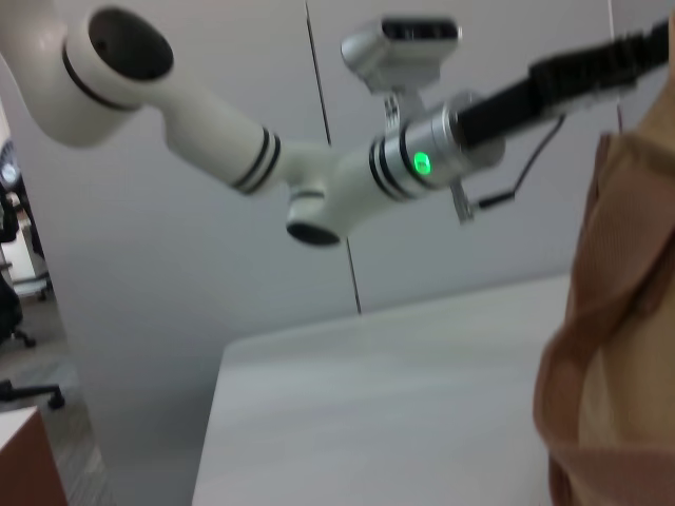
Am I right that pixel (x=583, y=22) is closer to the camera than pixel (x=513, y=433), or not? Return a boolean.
false
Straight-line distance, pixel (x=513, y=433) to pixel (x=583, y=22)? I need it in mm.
~609mm
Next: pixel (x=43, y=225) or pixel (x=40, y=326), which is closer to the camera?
pixel (x=43, y=225)
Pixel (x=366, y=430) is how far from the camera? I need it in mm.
~549mm
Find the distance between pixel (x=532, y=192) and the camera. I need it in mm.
~900mm
